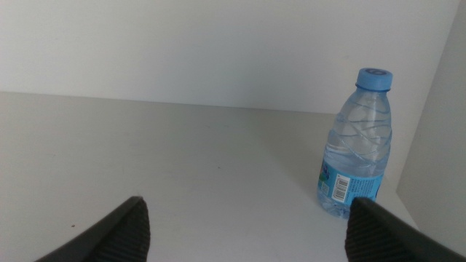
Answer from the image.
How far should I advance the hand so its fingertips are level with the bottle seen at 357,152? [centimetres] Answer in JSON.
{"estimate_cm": 20.8}

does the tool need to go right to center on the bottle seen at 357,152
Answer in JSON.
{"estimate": true}

